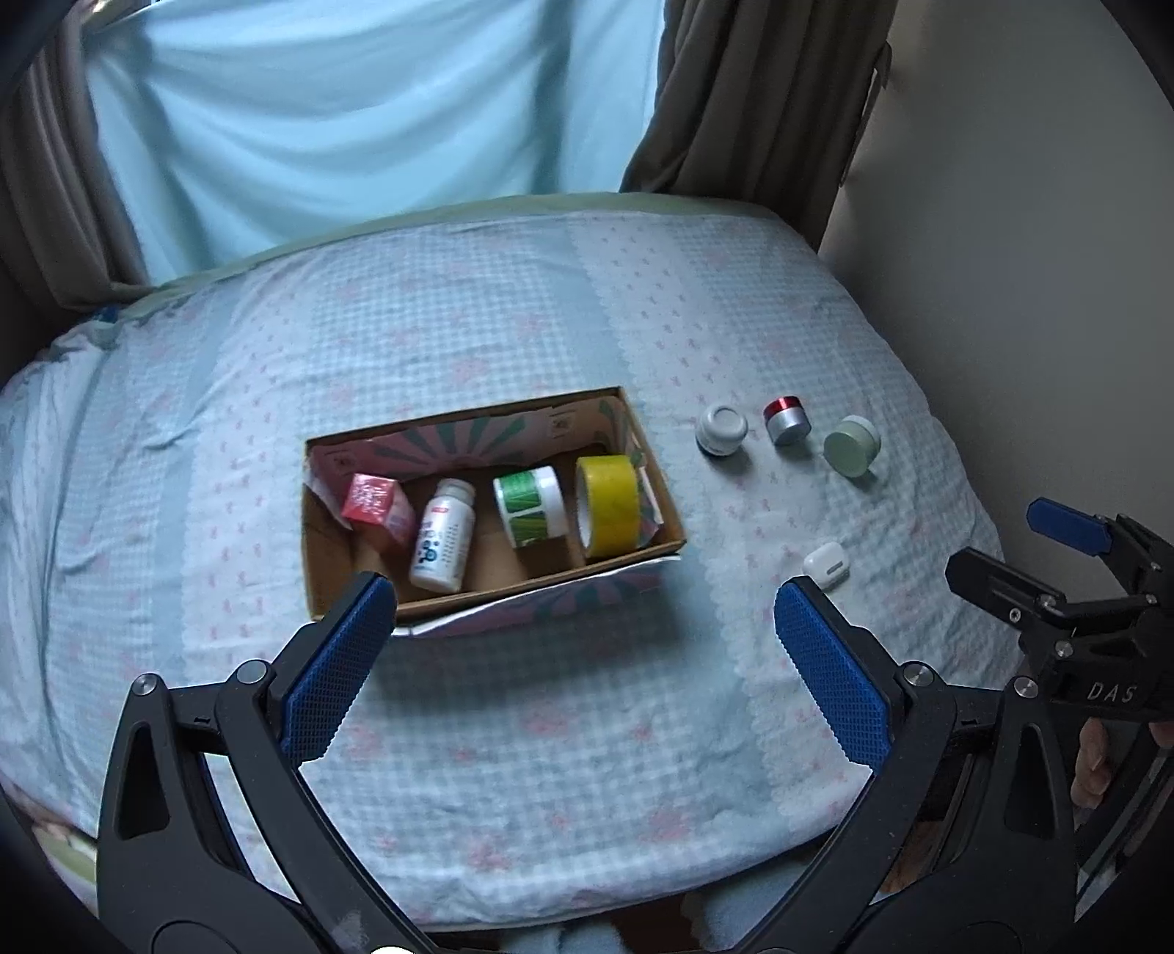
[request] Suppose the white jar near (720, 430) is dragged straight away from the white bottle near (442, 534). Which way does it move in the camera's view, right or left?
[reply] right
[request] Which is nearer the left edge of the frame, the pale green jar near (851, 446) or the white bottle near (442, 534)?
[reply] the white bottle
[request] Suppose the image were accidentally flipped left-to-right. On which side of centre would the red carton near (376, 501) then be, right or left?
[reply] right
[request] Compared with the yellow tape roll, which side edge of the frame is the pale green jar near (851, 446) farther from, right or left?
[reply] left
